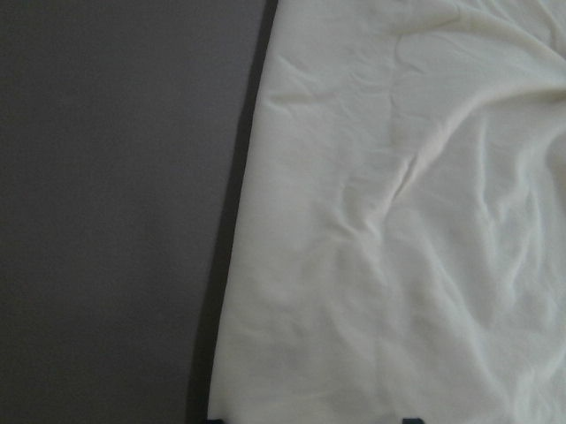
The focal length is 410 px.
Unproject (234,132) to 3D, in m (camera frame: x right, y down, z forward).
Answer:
(-0.021, -0.036, 0.181)

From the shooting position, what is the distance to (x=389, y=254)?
193 millimetres

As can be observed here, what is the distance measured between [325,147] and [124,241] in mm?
97

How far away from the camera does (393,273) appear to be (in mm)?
191

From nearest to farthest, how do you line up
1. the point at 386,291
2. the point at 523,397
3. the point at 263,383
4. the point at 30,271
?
the point at 30,271 < the point at 263,383 < the point at 386,291 < the point at 523,397

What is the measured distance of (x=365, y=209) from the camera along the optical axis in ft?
0.627

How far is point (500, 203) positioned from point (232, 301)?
0.522ft

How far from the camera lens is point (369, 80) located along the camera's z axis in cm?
20.8

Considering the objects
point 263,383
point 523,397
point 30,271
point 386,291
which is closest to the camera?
point 30,271

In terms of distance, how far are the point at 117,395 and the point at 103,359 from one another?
0.043 feet

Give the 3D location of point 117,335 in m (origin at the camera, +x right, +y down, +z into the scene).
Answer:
(-0.059, 0.043, 0.146)

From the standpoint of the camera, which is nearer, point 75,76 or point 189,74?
point 75,76

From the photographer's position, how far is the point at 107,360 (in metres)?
0.144

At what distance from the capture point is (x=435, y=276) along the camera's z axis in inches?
7.88

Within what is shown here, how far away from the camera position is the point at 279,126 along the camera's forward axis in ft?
0.605

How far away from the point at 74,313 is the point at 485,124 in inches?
8.82

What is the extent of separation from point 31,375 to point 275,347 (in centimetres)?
8.5

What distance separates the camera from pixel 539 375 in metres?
0.220

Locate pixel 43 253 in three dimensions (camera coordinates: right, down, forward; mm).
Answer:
(-82, 14, 141)

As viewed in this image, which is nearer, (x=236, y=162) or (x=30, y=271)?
(x=30, y=271)

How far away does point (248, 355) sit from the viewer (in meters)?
0.161

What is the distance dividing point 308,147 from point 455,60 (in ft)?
0.359

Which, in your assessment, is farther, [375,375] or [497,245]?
[497,245]
